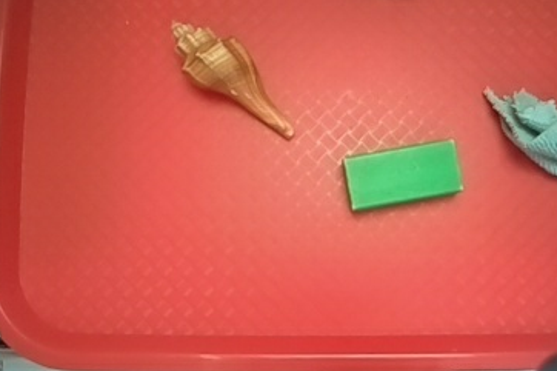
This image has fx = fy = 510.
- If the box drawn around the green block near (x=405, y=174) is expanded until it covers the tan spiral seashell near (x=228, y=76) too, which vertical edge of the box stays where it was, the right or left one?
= right
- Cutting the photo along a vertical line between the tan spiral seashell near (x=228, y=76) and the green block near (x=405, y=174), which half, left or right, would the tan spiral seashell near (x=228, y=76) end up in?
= left
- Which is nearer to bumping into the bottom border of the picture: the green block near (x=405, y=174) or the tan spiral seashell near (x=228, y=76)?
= the green block
